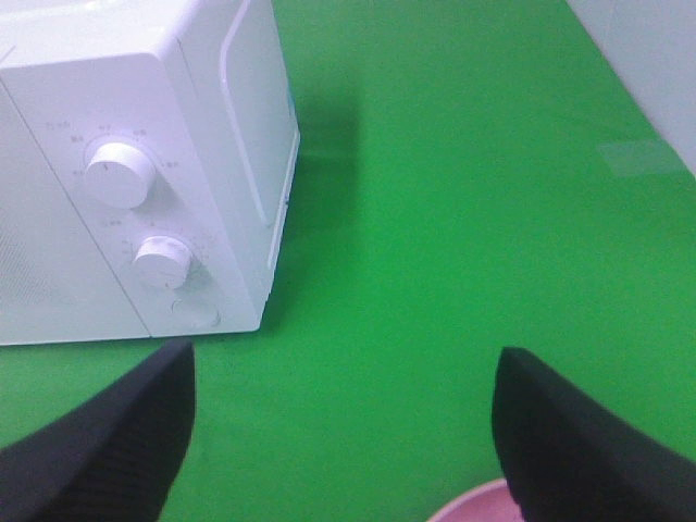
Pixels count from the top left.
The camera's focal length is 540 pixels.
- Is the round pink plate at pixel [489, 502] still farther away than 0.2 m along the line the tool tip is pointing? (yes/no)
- No.
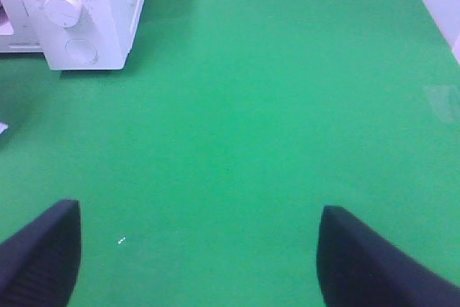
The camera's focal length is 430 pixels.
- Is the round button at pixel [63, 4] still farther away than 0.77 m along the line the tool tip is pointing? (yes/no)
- No.
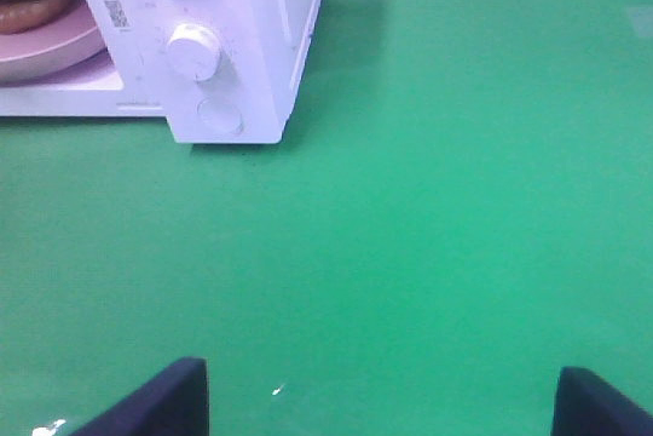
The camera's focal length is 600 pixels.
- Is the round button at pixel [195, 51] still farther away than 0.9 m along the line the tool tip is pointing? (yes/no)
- No.
